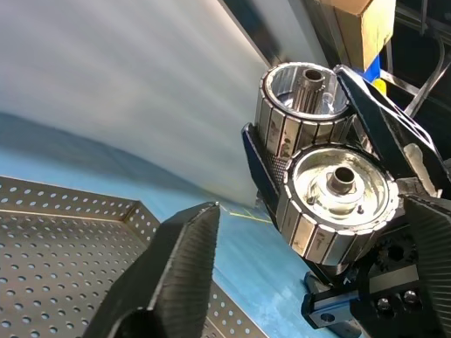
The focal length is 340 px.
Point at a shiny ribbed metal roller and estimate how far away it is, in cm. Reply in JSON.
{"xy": [337, 198], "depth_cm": 10.3}
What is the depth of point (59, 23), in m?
0.525
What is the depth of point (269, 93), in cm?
11.4
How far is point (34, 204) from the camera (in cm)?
36.6
